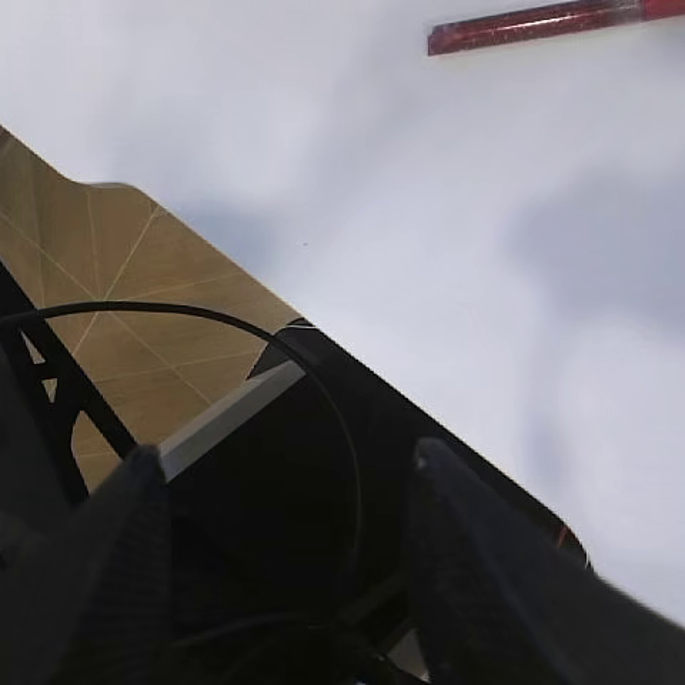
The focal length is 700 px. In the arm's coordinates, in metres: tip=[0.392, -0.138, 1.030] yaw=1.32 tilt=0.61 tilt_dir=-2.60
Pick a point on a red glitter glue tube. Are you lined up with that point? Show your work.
Red glitter glue tube: pixel (495, 24)
Spot straight below the gripper: (498, 361)
Offset right in the image ≈ -0.001 m
Offset up in the image ≈ 0.164 m
Image right, in the arm's axes = (cos(yaw), sin(yaw)) = (cos(1.32), sin(1.32)) = (0.248, 0.969)
Image up, in the arm's axes = (-sin(yaw), cos(yaw)) = (-0.969, 0.248)
Move = offset right × image right + offset up × image up = -0.001 × (0.248, 0.969) + 0.164 × (-0.969, 0.248) = (-0.159, 0.040) m
Target = tip + move = (0.392, -0.138) + (-0.159, 0.040) = (0.233, -0.098) m
Length of the move = √((-0.159)² + 0.040²) = 0.164 m
Lined up (within 0.02 m)? 0.164 ≥ 0.02, so no
